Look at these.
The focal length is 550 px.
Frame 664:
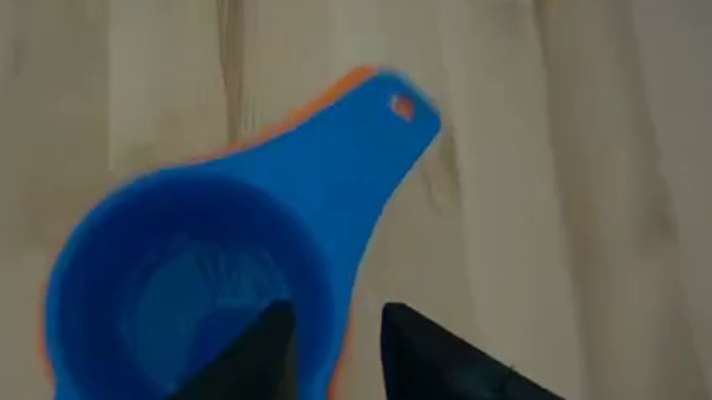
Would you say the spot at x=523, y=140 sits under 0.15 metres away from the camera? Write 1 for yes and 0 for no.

0

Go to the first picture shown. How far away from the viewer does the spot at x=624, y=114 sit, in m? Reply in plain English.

Around 0.256 metres.

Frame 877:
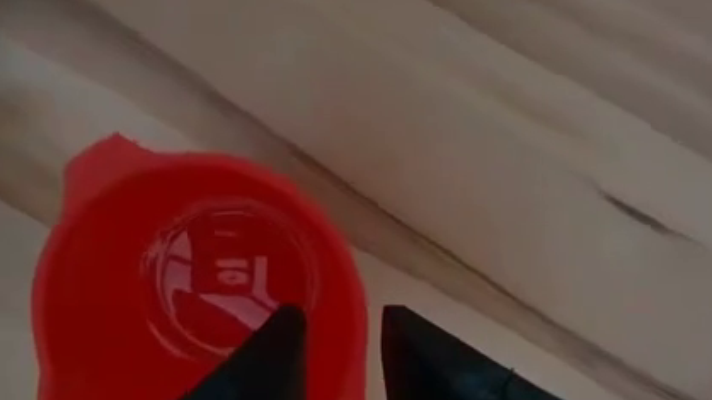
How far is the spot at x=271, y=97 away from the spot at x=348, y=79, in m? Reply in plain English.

Roughly 0.023 metres.

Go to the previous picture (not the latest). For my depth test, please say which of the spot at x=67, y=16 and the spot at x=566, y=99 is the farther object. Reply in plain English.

The farther one is the spot at x=566, y=99.

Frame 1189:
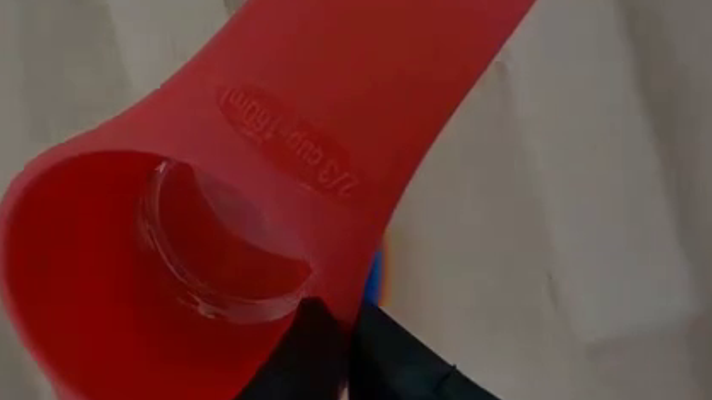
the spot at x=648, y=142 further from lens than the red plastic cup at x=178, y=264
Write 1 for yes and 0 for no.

1

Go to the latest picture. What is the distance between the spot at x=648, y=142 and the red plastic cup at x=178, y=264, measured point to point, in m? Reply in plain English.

It's about 0.168 metres.

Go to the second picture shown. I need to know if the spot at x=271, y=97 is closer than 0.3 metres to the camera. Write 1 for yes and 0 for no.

1

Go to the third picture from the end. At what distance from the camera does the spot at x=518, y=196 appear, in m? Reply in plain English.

0.235 metres or so.

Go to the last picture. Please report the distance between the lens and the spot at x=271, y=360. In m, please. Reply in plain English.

0.076 metres, roughly.

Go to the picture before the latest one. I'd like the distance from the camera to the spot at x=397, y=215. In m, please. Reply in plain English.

The spot at x=397, y=215 sits about 0.165 metres away.

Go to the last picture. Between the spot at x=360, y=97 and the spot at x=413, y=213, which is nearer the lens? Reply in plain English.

The spot at x=360, y=97, I think.

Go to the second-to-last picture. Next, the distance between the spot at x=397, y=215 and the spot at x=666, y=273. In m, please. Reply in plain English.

Estimated: 0.079 metres.

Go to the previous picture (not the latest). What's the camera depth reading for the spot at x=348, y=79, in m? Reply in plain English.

Close to 0.162 metres.

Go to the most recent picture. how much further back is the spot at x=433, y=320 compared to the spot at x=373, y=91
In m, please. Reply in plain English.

By about 0.094 metres.

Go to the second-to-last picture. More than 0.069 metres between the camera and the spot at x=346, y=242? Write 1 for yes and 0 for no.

1

